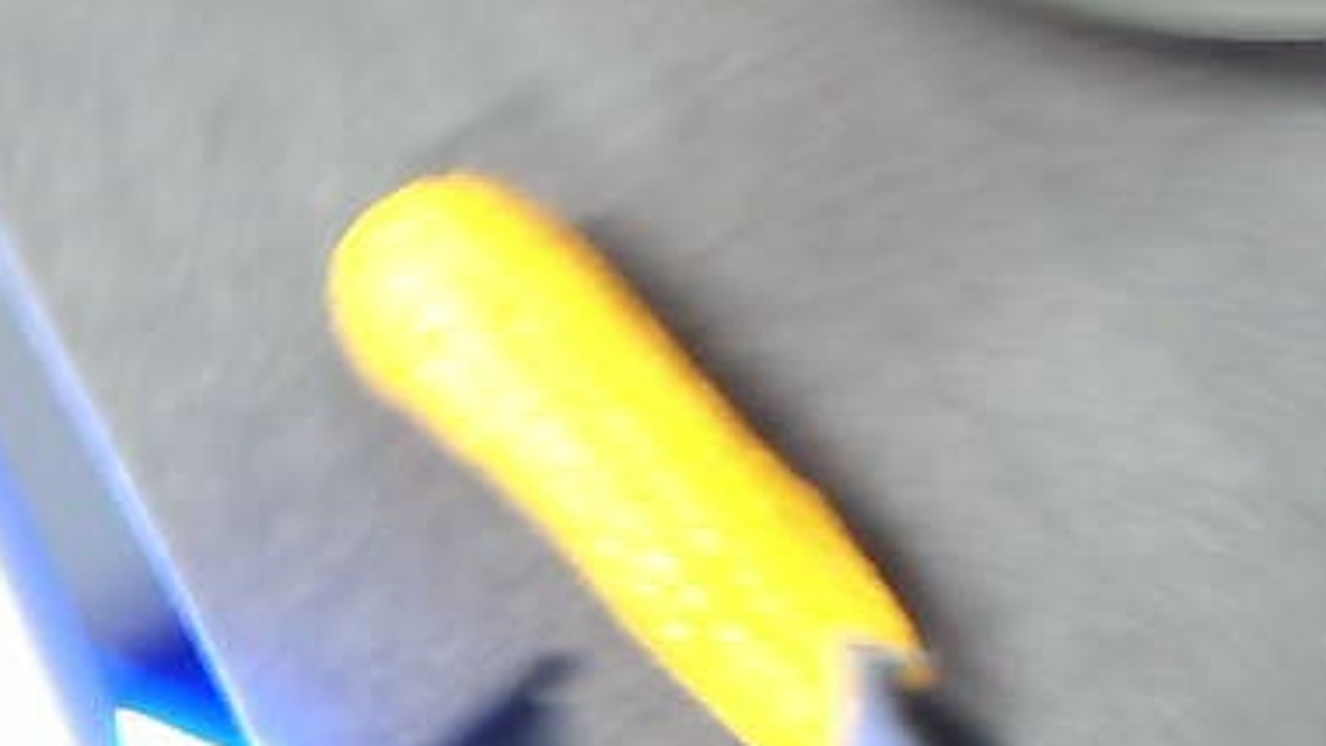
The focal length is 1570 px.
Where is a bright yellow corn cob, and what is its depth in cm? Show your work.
Location: (477, 309)
Edges: (558, 544), (711, 385)
Apparent size = √((711 - 558)² + (544 - 385)²) = 221 px
Actual size ≈ 3.9 cm
Distance = focal length × actual size / apparent size = 1570 × 3.9 / 221 = 27.7 cm
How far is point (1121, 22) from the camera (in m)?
0.309
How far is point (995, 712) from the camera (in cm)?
27.1
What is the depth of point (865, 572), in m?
0.275
